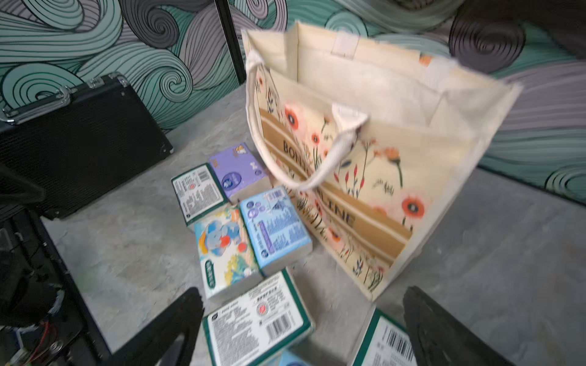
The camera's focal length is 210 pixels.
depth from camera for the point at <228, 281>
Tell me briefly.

It's roughly 334 mm from the lens.

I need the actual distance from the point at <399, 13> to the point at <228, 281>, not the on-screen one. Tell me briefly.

roughly 610 mm

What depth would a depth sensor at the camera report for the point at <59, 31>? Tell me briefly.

I'd estimate 456 mm.

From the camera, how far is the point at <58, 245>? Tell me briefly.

Close to 447 mm.

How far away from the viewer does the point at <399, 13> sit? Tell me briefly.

The camera is 453 mm from the point at <399, 13>.

